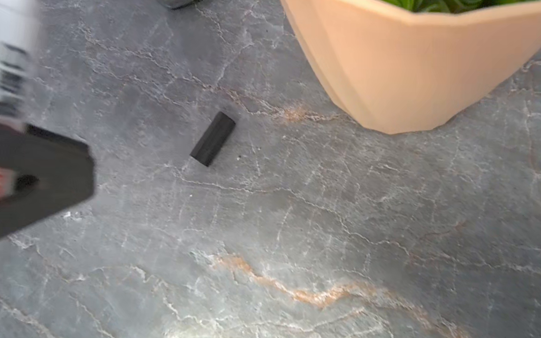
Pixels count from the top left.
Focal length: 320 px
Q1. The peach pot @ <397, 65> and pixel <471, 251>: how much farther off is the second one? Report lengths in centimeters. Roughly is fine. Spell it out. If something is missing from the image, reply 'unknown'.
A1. Six centimetres.

